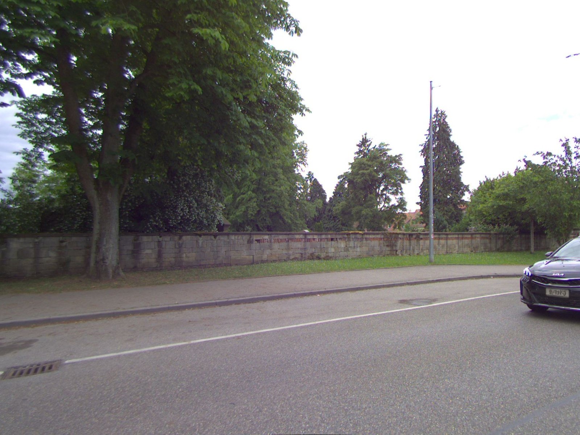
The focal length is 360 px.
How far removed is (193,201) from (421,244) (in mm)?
13274

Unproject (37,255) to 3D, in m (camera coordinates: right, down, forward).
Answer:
(-7.97, 1.15, 11.95)

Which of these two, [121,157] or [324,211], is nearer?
[121,157]

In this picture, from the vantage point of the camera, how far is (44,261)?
472 inches

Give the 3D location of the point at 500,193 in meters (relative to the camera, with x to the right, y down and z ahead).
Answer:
(16.56, -1.83, 27.01)

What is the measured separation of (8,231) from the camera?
1160 cm

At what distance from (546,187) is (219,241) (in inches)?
649

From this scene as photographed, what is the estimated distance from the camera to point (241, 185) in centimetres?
3677

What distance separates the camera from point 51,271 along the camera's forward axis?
39.4 ft

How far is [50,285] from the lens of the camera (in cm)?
957

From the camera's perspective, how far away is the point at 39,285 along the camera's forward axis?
9.59 m

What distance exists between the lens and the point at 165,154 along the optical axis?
16.7 m

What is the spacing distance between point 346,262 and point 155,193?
308 inches

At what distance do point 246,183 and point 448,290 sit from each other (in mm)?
28983

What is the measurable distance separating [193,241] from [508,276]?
38.3ft

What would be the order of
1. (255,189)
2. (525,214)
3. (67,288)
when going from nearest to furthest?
(67,288), (525,214), (255,189)

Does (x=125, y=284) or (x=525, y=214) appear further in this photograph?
(x=525, y=214)

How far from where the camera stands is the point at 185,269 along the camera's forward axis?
12.7 meters

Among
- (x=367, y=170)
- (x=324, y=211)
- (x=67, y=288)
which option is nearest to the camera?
(x=67, y=288)

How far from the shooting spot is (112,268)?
1116 centimetres

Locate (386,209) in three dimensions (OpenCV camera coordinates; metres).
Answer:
(15.46, -1.16, 55.81)

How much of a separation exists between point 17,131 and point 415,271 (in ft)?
50.9

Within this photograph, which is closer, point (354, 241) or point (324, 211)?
point (354, 241)
